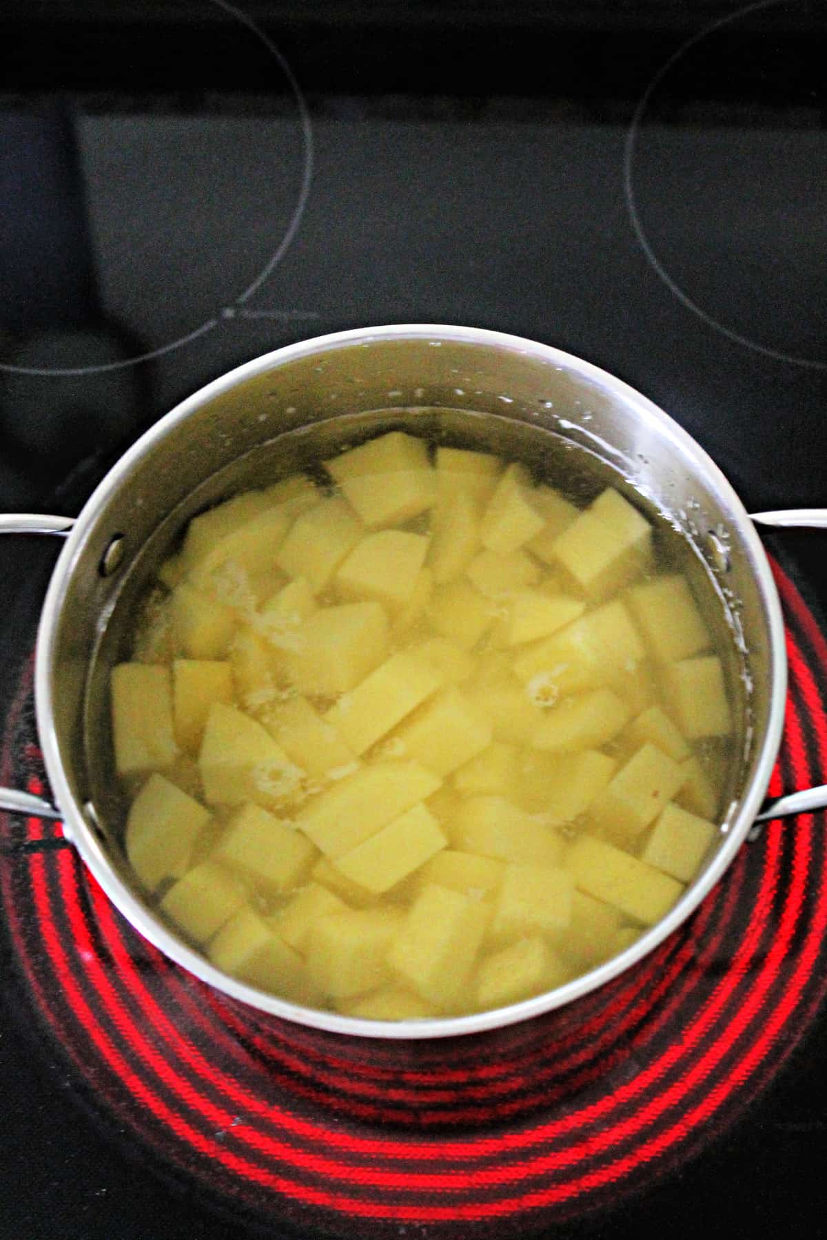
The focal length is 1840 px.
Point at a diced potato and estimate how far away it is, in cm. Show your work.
Location: (364, 804)
Endpoints: (307, 835), (431, 771)
Apparent span = sqrt((431 - 307)**2 + (835 - 771)**2) = 140 px
Real span ~ 4.4 cm
Distance from the camera = focal length * real span / apparent span = 1840 * 4.4 / 140 = 57.8 cm
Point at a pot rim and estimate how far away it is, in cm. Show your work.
Location: (333, 1018)
Endpoints: (60, 807), (772, 584)
Apparent span = sqrt((772 - 60)**2 + (807 - 584)**2) = 746 px
Real span ~ 20.9 cm
Distance from the camera = focal length * real span / apparent span = 1840 * 20.9 / 746 = 51.5 cm
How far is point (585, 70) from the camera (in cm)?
71.3
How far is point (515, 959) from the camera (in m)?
0.551
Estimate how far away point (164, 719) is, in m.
0.596
